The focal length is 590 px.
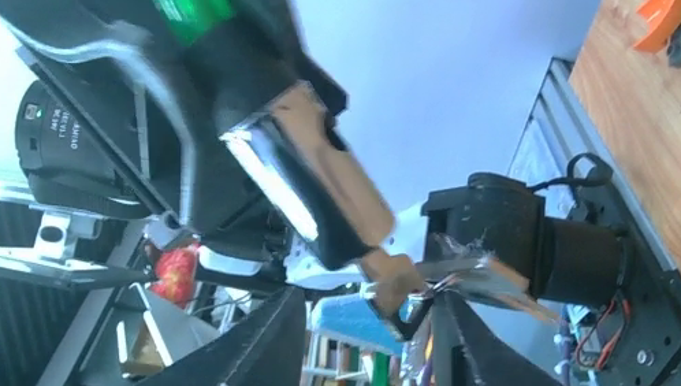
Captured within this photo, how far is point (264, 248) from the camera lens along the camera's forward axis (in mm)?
348

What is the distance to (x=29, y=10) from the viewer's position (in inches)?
7.48

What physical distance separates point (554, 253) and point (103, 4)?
1.034 ft

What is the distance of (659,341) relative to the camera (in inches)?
13.84

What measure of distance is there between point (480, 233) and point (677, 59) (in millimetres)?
183

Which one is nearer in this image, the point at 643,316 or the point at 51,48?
the point at 51,48

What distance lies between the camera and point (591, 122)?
532 millimetres

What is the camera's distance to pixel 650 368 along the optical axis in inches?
14.04

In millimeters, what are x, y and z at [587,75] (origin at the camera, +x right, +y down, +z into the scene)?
(240, -113, 560)

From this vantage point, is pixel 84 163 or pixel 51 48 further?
pixel 84 163

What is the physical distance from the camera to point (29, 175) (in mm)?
284

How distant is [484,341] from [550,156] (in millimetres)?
541

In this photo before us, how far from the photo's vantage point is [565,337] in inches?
19.14

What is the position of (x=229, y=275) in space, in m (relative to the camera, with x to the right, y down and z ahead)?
(-0.104, 0.079, 0.563)

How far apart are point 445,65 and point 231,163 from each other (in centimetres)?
54.6

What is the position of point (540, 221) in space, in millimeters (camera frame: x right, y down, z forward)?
(141, 20, 402)

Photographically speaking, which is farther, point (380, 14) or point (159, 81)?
point (380, 14)

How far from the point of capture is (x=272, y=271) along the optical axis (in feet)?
1.832

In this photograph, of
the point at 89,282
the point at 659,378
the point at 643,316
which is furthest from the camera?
the point at 89,282

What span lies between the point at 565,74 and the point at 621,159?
19.4 cm

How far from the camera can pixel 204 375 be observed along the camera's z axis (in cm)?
8.8

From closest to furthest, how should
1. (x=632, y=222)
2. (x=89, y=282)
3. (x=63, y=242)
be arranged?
(x=632, y=222)
(x=89, y=282)
(x=63, y=242)

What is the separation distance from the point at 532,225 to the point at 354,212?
0.283 meters
